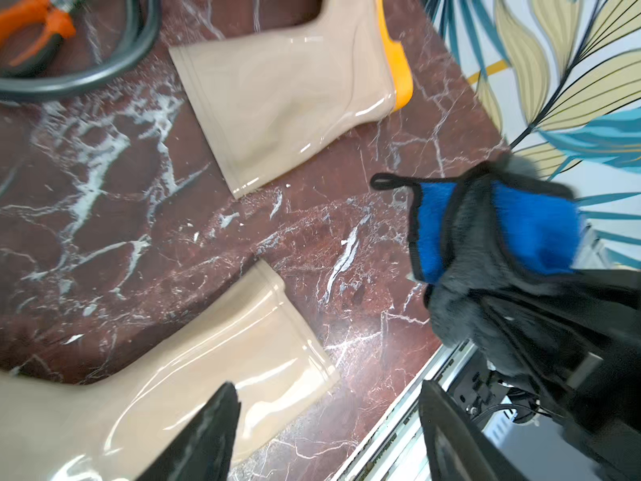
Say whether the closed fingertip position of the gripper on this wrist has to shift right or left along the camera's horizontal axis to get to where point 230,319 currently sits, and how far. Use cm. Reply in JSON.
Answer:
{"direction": "left", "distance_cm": 9.2}

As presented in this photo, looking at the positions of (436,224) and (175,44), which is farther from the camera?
(175,44)

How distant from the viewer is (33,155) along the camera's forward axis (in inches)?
11.03

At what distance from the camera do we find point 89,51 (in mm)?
304

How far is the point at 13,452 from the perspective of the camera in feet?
0.66

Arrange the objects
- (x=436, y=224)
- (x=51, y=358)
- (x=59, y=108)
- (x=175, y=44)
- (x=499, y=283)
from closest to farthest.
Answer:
(x=499, y=283), (x=436, y=224), (x=51, y=358), (x=59, y=108), (x=175, y=44)

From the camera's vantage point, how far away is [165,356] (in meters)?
0.25

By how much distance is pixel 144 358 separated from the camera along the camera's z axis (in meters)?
0.25

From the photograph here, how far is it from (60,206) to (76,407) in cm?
18.2

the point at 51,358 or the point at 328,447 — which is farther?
the point at 328,447

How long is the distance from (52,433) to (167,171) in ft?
0.78

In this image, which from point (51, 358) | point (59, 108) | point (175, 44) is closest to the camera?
point (51, 358)

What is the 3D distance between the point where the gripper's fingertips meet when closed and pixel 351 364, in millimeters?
270

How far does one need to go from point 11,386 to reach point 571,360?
0.38 m

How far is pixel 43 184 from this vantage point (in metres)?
0.28

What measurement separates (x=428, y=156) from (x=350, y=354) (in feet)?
0.98

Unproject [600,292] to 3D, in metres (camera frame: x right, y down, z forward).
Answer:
(0.145, 0.025, 0.135)

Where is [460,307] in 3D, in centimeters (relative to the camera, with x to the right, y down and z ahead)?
(9.6, 4.3, 18.0)

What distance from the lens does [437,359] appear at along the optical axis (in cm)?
37.8

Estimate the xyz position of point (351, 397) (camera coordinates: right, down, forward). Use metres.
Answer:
(0.039, 0.185, 0.339)

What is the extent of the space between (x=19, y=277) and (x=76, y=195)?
3.44 inches

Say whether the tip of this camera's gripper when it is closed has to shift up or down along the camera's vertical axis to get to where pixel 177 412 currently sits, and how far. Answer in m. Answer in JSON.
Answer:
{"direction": "down", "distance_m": 0.093}

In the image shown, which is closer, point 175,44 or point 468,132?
point 175,44

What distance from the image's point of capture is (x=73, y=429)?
21.7 cm

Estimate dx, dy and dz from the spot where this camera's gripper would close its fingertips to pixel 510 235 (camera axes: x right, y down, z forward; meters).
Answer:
(0.101, -0.053, 0.048)

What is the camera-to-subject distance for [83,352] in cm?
27.3

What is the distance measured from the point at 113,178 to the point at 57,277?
0.11m
